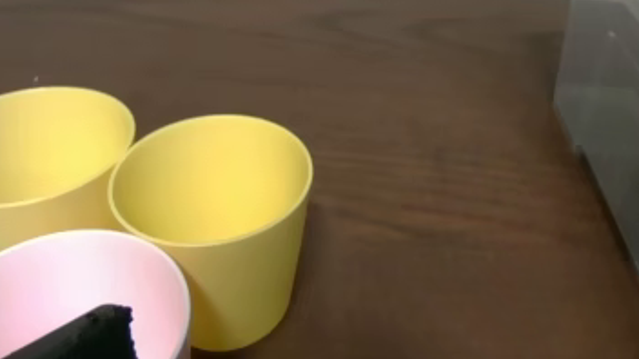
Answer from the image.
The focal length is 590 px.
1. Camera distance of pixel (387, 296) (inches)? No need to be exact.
12 inches
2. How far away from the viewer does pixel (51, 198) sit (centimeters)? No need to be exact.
23 centimeters
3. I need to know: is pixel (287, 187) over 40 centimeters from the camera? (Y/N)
N
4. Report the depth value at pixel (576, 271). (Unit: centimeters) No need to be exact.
31 centimeters
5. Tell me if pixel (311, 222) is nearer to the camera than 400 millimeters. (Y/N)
Y
